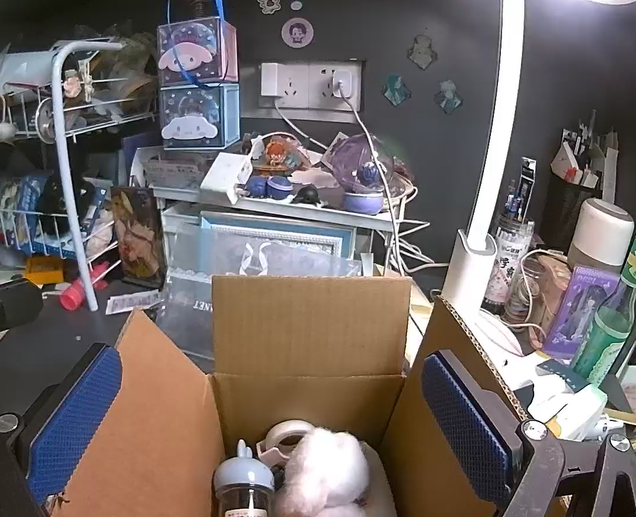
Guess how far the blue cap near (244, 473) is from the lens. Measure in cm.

20.0

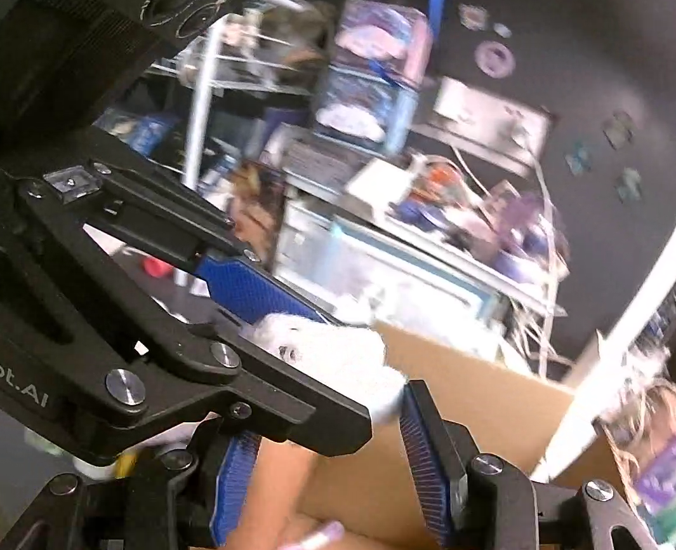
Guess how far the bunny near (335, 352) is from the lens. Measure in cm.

11.6

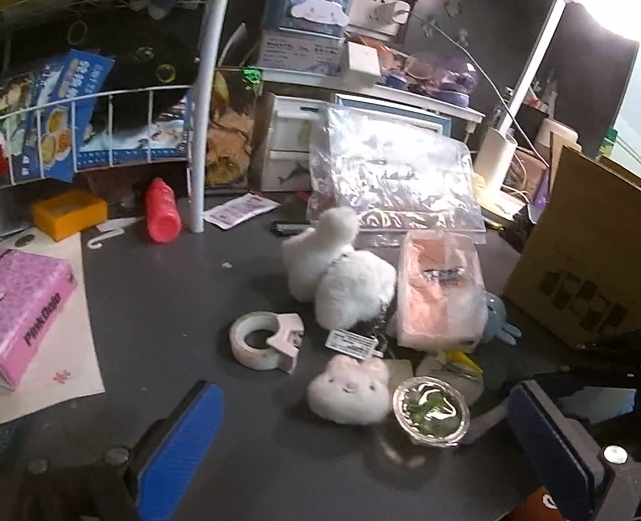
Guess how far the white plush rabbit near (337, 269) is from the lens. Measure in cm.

22.7

